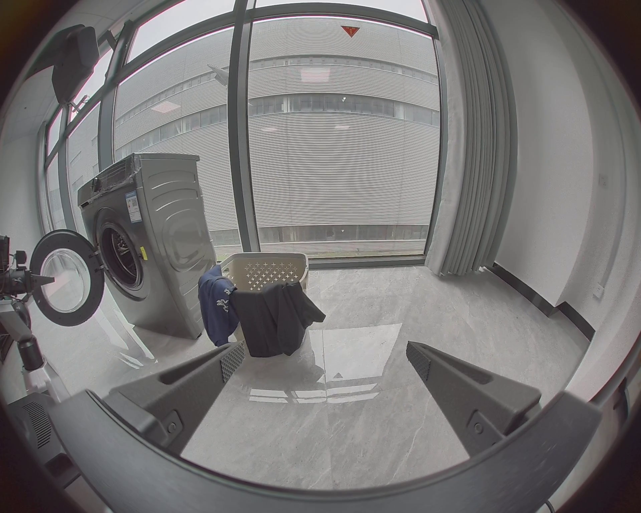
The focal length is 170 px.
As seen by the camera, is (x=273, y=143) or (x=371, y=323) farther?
(x=273, y=143)

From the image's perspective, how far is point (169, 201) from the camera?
1.780ft

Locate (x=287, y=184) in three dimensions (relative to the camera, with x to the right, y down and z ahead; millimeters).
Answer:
(-232, -499, 1141)

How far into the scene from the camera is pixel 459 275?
3.851 feet

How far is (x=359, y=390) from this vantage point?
52.3 centimetres

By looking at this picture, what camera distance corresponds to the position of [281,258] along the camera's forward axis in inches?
30.53

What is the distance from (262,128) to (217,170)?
0.429 m

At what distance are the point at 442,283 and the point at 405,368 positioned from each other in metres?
0.807

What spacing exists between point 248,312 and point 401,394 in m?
0.622

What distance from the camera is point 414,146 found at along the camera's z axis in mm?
1054

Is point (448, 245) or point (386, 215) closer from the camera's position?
point (448, 245)

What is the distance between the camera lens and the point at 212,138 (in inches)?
36.88

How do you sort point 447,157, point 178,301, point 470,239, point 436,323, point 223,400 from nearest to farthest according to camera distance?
point 223,400 < point 178,301 < point 436,323 < point 447,157 < point 470,239

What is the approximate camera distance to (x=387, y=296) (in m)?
1.027

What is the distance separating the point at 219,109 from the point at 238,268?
1118 mm

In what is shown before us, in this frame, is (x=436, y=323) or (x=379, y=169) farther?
(x=379, y=169)

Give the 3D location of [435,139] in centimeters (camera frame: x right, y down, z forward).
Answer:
(88.0, -90.5, 102.6)

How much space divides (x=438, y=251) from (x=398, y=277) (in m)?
0.359

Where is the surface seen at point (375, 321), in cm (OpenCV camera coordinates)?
(28.0, 33.5, 84.2)

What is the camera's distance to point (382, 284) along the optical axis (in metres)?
1.145

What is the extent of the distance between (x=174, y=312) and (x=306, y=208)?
101.8 centimetres

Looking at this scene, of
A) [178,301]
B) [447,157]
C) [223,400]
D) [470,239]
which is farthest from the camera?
[470,239]

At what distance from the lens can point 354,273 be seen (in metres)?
1.297
